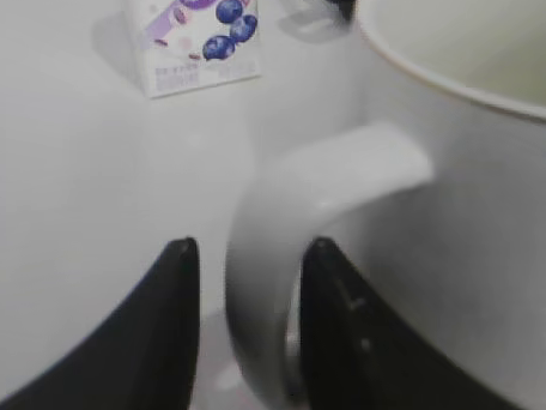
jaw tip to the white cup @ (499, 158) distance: 5.7 cm
